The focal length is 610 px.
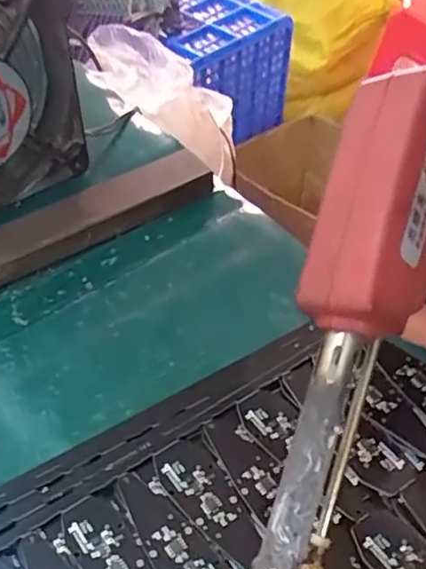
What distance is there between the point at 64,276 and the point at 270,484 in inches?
6.40

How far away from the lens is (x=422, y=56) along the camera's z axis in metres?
1.176

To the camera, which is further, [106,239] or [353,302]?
[106,239]

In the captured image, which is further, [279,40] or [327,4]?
[327,4]

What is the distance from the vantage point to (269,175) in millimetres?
1251

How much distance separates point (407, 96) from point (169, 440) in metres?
0.153

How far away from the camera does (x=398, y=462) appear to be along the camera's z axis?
0.806 ft

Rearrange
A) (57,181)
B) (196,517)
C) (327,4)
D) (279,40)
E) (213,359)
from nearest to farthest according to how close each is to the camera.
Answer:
(196,517) < (213,359) < (57,181) < (279,40) < (327,4)

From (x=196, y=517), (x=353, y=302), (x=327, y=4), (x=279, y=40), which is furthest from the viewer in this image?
(x=327, y=4)

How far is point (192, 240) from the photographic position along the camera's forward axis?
1.158 feet

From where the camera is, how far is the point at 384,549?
22.1 cm

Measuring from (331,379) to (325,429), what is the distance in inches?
0.59

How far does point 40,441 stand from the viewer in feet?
0.861

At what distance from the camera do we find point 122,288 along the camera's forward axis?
32.6 centimetres

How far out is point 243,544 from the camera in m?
0.222

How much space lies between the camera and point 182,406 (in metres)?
0.274

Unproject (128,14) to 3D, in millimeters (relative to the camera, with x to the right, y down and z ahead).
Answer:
(-152, -466, 1134)

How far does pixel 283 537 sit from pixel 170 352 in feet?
0.455

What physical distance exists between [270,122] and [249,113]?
0.250ft

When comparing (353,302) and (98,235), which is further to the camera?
(98,235)

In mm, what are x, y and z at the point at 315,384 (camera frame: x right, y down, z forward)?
(31, 31, 189)

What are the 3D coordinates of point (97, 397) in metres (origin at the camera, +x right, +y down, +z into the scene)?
(-0.055, 0.053, 0.280)

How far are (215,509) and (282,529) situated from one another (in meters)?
0.060
